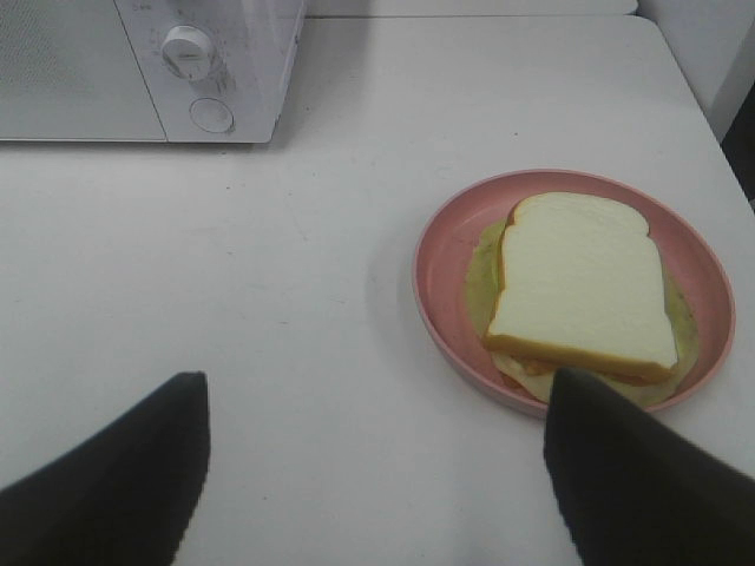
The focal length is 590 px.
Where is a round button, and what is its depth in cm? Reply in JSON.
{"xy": [210, 114], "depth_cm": 49.9}
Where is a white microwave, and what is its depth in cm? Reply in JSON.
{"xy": [71, 71], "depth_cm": 47.2}
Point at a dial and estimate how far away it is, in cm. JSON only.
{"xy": [186, 50], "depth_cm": 43.5}
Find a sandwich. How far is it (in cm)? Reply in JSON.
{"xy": [580, 284], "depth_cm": 36.8}
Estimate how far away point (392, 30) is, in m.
0.669
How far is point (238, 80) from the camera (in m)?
0.472
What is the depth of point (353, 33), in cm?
66.6
